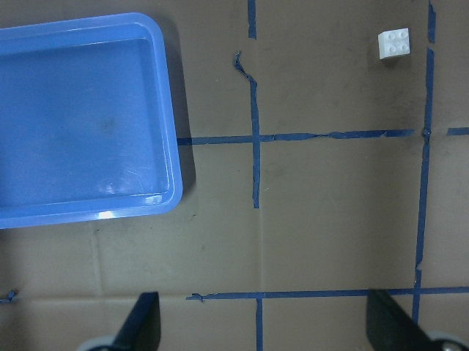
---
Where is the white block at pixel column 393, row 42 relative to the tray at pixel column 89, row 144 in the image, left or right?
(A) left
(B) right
(B) right
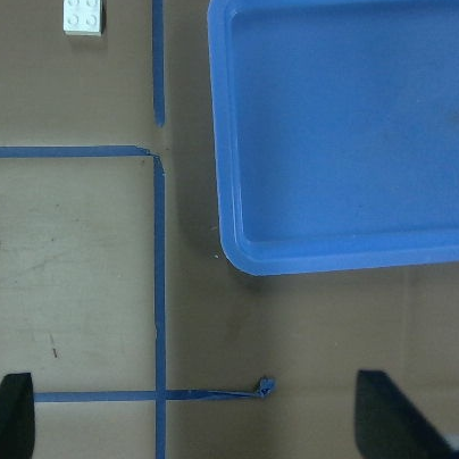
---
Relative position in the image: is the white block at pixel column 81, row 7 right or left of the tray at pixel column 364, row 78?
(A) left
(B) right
(A) left
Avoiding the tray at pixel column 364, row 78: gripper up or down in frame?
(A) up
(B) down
(B) down
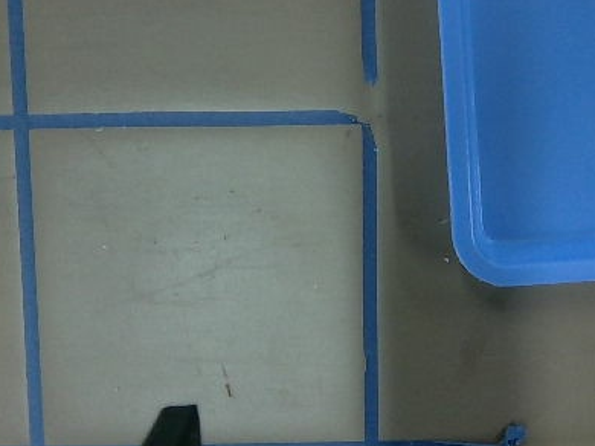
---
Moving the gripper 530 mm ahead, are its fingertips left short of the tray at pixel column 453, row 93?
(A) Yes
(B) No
(B) No
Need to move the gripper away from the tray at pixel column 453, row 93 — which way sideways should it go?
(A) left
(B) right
(A) left
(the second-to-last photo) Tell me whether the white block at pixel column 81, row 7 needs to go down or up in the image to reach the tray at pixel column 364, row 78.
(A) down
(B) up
(A) down
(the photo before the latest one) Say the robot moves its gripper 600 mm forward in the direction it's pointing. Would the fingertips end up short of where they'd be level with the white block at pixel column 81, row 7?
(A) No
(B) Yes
(A) No
